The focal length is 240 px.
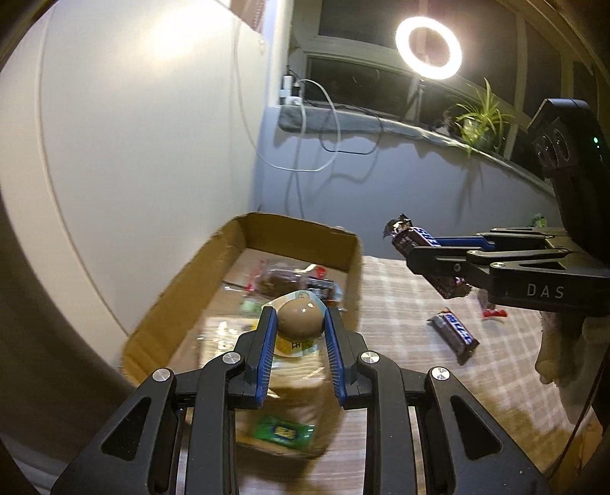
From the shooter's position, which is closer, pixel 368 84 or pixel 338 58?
pixel 338 58

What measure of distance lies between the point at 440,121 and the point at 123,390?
65.57 inches

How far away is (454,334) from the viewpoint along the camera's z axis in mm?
227

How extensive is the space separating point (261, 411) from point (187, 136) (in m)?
0.31

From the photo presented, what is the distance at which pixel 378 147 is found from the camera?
24.39 inches

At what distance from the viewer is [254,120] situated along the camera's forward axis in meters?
0.50

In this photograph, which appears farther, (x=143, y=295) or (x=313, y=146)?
(x=313, y=146)

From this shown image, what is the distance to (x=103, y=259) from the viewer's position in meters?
0.14

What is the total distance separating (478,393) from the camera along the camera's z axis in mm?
176

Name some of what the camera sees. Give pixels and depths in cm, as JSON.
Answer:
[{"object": "cardboard box", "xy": [183, 283], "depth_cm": 21.4}, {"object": "checked tablecloth", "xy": [401, 323], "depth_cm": 26.3}, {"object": "brown domed jelly cup", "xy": [299, 318], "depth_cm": 12.0}]

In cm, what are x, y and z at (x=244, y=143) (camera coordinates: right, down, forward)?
(-12.5, -24.5, 47.5)

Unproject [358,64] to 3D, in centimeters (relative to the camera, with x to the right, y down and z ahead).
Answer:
(33.8, -110.2, 101.3)

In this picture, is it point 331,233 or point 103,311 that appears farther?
point 331,233

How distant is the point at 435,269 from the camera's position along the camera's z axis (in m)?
0.13

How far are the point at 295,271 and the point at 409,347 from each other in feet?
0.53

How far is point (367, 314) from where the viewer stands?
0.889 ft

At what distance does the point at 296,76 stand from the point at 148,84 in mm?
725

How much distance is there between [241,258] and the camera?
12.73 inches
